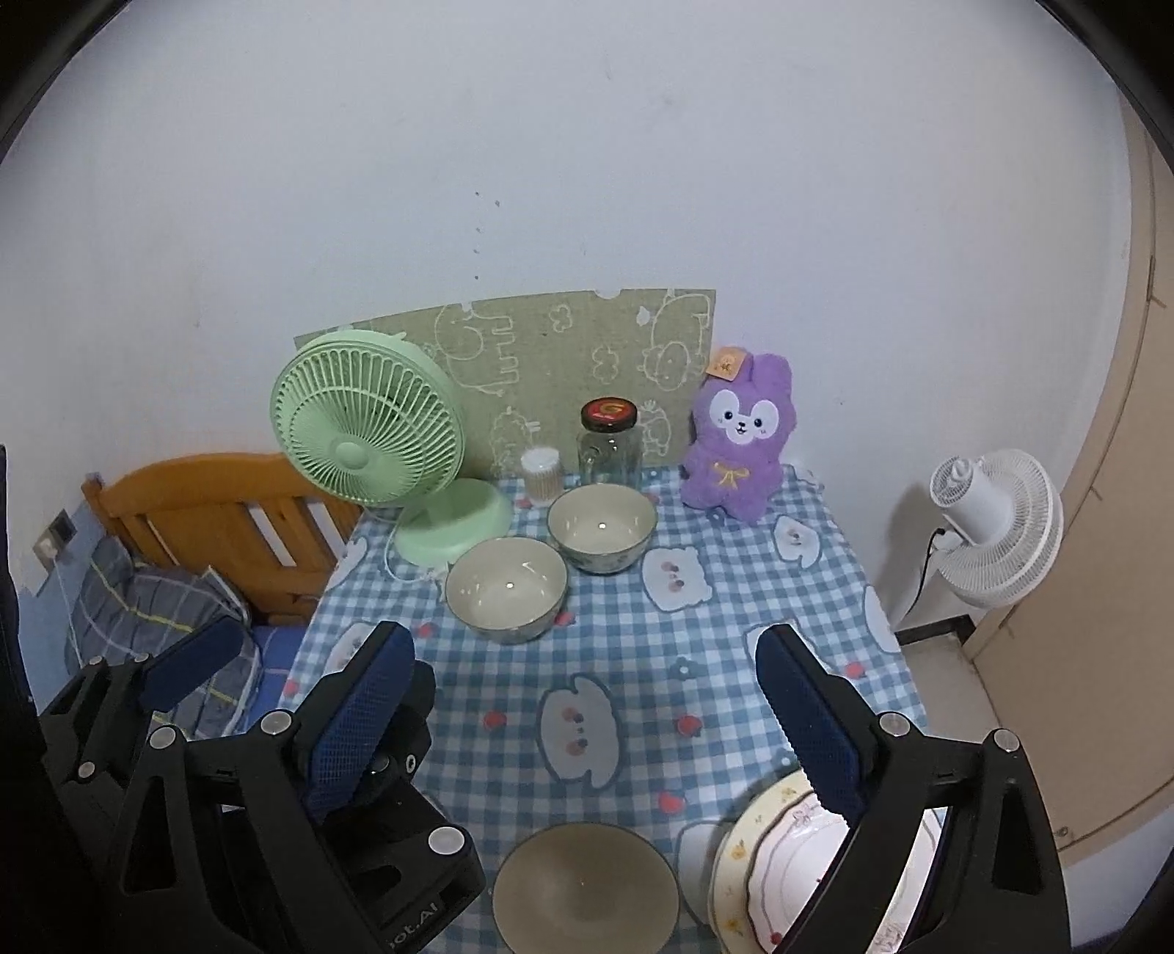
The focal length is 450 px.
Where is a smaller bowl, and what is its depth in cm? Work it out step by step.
Pixel: (601, 525)
Endpoints: (549, 529), (654, 529)
Size in pixels = 654 − 549 = 105 px
Physical size ≈ 12.2 cm
Depth = focal length × physical size / size in pixels = 450 × 12.2 / 105 = 52.3 cm
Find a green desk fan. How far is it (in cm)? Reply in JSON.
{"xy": [365, 412], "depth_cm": 36.8}
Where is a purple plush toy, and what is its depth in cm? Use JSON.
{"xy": [743, 419], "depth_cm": 54.2}
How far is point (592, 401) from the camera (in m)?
0.584
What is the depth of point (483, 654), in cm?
46.2
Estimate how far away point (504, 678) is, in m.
0.438
